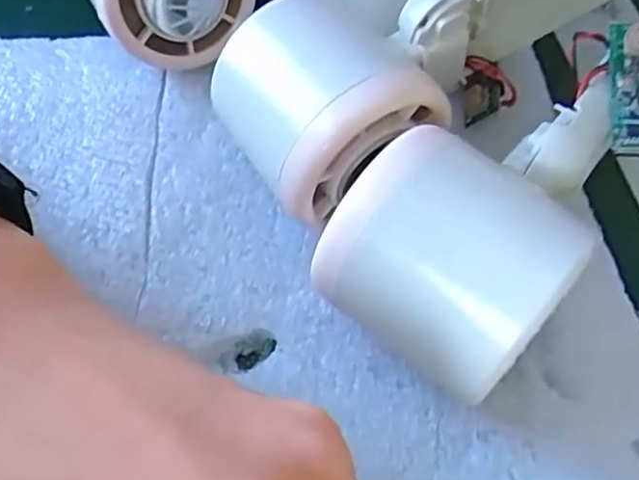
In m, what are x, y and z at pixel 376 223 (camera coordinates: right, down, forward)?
(0.014, -0.004, 0.174)

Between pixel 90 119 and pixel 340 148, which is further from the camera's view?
pixel 90 119

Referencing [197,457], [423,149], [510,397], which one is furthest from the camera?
[510,397]

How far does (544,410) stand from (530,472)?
18 mm

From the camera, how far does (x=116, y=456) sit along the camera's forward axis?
111 millimetres

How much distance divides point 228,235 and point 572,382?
4.31 inches

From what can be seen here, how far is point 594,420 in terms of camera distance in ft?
0.649

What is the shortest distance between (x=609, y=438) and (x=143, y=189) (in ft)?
0.514

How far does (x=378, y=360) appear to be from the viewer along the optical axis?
201 mm

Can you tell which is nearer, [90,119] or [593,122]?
[593,122]

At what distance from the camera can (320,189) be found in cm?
20.5

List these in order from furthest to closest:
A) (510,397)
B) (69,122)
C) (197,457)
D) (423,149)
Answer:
(69,122), (510,397), (423,149), (197,457)

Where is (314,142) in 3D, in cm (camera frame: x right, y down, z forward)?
(-0.1, -2.7, 19.1)

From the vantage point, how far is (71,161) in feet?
0.764

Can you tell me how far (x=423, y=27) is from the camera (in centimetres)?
21.1

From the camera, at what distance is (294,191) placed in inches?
7.93

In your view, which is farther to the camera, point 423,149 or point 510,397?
point 510,397

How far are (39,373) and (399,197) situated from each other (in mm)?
91

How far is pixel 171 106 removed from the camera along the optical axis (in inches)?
9.82

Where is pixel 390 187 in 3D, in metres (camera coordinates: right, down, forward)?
(0.017, -0.013, 0.173)

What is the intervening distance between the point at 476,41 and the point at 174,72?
107 millimetres

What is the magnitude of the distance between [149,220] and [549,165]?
12.1cm

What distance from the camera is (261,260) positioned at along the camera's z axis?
0.720 ft
